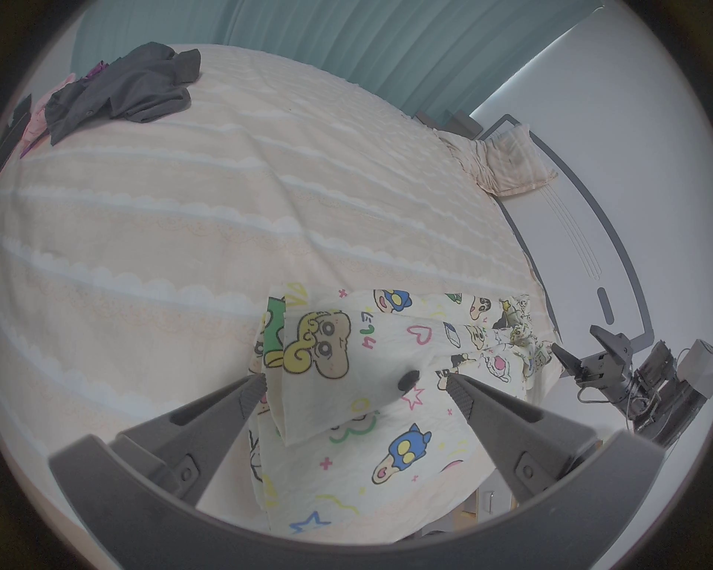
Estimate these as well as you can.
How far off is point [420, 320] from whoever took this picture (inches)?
6.4 inches
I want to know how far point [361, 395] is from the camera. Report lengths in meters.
0.105 meters
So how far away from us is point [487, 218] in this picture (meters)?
0.583 meters
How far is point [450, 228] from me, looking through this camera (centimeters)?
34.9 centimeters
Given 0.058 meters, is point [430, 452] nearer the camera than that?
no
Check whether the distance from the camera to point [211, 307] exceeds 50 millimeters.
yes
